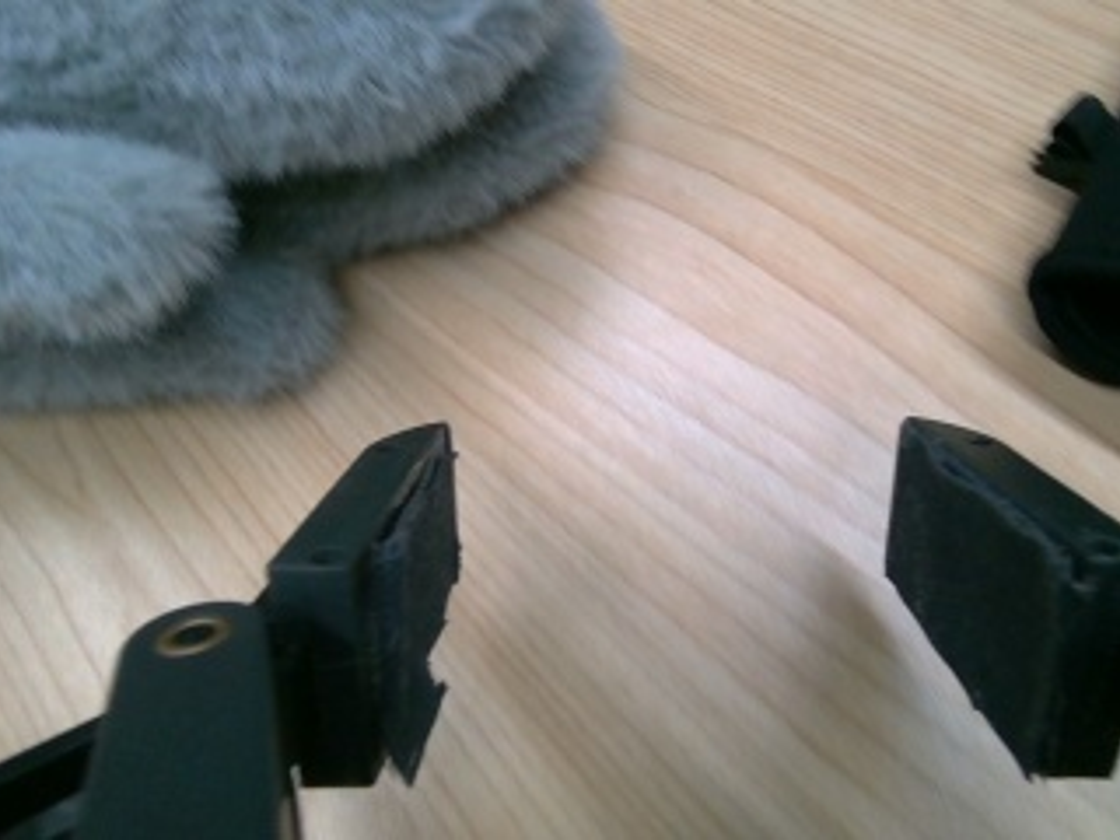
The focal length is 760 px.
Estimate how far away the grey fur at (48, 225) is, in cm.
11.2
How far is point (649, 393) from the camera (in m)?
0.132
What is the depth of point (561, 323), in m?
0.140
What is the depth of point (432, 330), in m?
0.140
